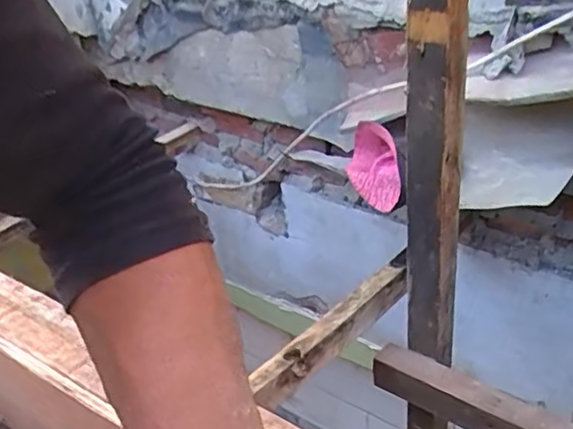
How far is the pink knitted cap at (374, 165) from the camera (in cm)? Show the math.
Edge pixels: (374, 120), (375, 210)
Physical size ≈ 16.3 cm
Apparent size = √((375 − 374)² + (210 − 120)²) = 90 px
Focal length ≈ 620 px
Distance from the camera = focal length × physical size / apparent size = 620 × 16.3 / 90 = 112.3 cm
